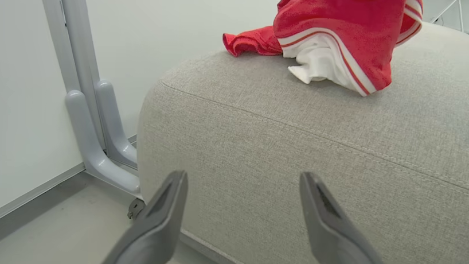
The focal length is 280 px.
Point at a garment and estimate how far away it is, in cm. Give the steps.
Pixel: (340, 25)
Edges: (273, 31), (417, 31)
Span in pixels = 417 - 273 = 144 px
Real span ~ 15.8 cm
Distance from the camera = focal length * real span / span in pixels = 280 * 15.8 / 144 = 30.7 cm
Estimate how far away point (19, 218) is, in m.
0.564
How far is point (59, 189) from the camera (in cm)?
64.1
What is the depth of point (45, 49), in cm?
47.0
